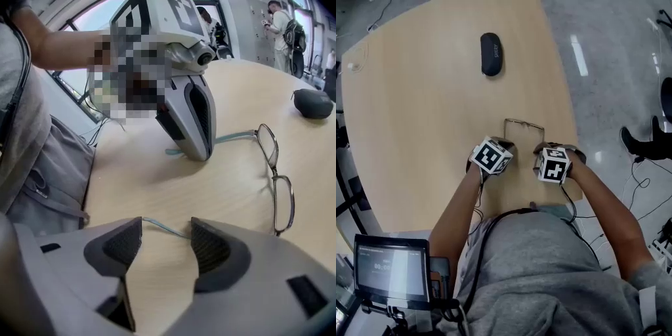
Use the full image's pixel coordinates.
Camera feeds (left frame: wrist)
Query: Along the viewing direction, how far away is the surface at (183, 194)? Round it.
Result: Looks like 5 in.
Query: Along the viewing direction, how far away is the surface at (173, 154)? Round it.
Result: Looks like 7 in.
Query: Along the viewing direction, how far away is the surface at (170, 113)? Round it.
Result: Looks like 4 in.
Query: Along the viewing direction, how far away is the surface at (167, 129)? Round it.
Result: Looks like 4 in.
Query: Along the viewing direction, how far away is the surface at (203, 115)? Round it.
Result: Looks like 5 in.
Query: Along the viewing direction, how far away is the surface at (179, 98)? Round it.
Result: Looks like 4 in.
